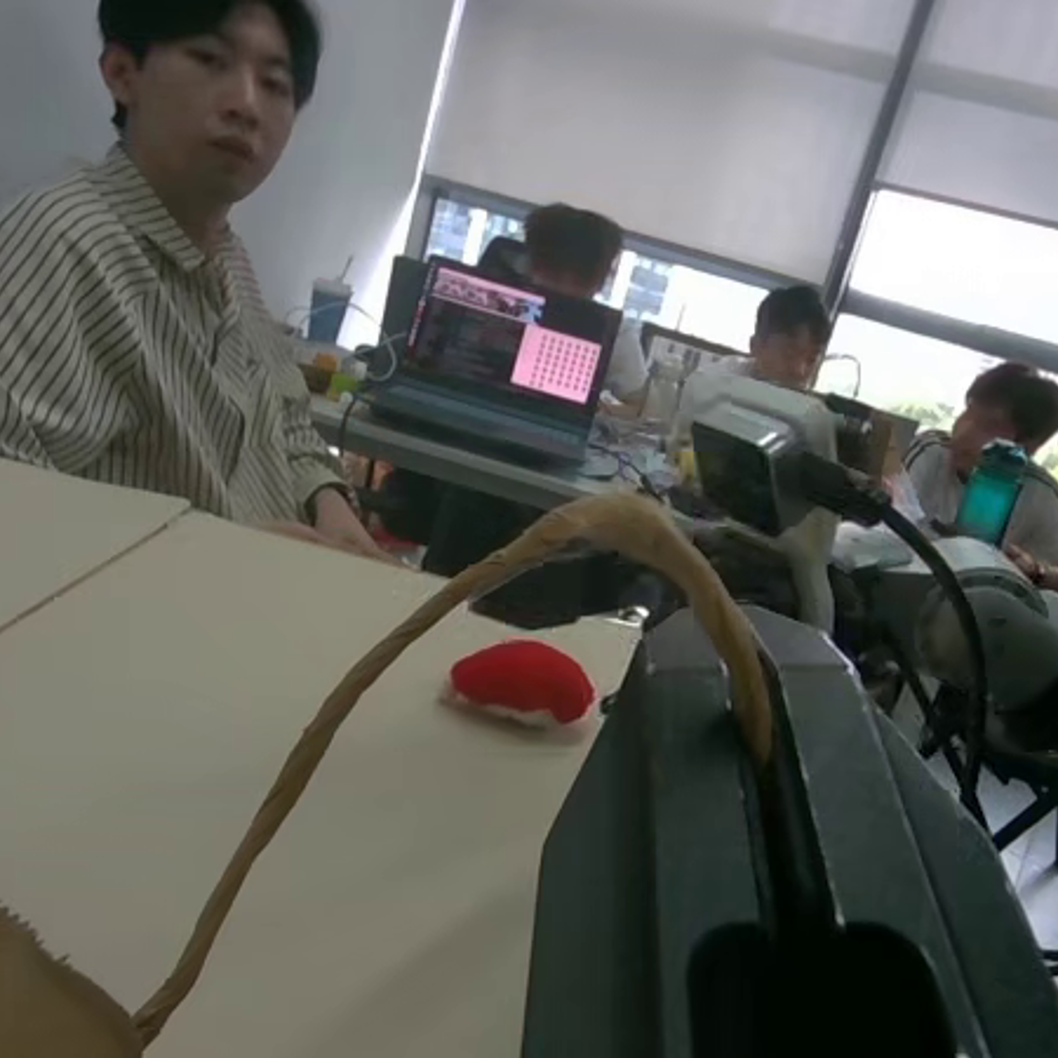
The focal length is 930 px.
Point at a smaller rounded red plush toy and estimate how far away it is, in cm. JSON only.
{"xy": [520, 678], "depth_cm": 53.0}
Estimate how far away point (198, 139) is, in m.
0.838
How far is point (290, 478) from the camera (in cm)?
98.6
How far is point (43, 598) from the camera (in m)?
0.519
